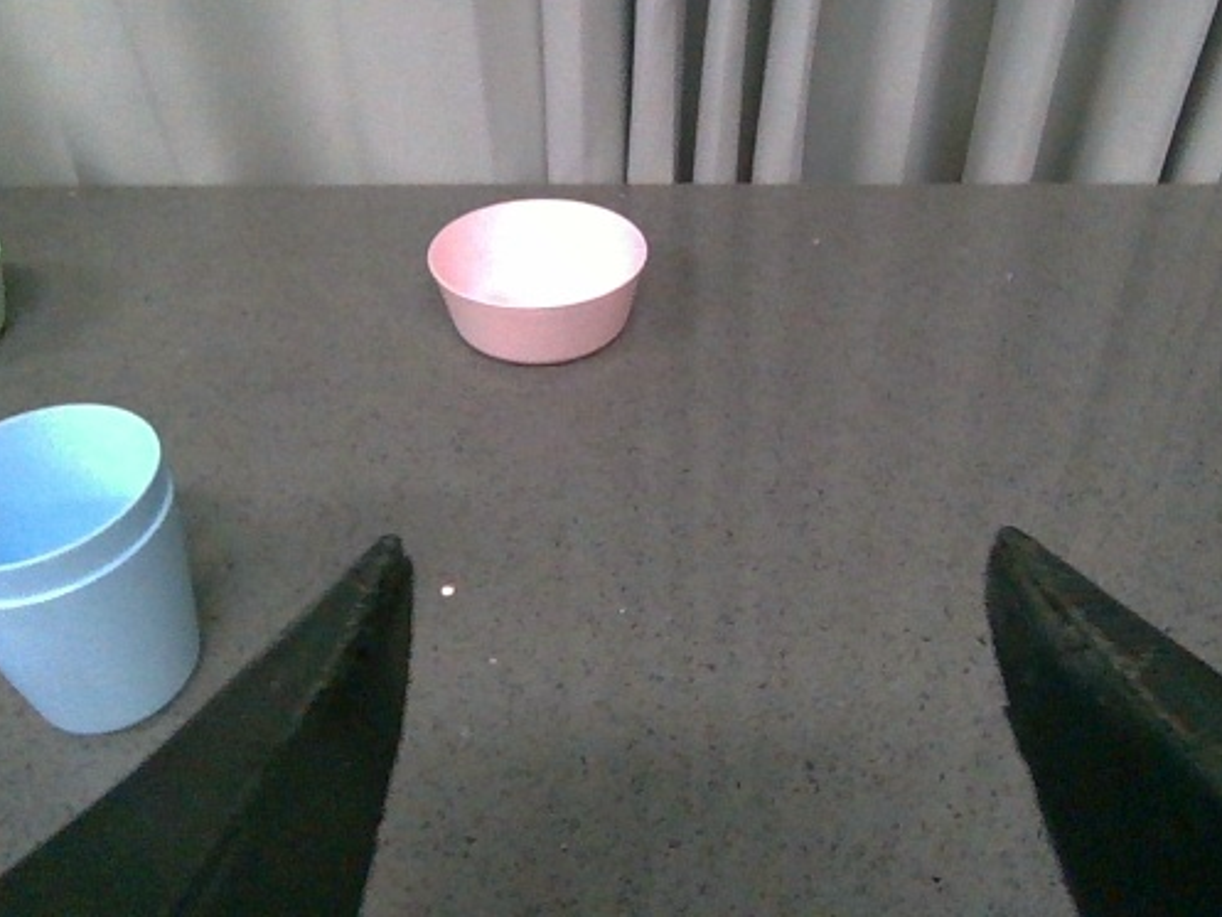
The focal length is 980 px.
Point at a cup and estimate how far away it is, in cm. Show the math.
Position in the image: (43, 524)
Edges: (6, 422), (108, 730)
Size in pixels = sqrt((108 - 6)^2 + (730 - 422)^2) = 324 px
Physical size: about 11.2 cm
Depth = focal length * physical size / size in pixels = 980 * 11.2 / 324 = 33.9 cm
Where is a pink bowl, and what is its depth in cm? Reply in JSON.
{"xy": [534, 276], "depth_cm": 59.6}
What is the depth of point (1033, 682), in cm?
8.9
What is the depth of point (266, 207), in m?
0.692
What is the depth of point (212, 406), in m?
0.498
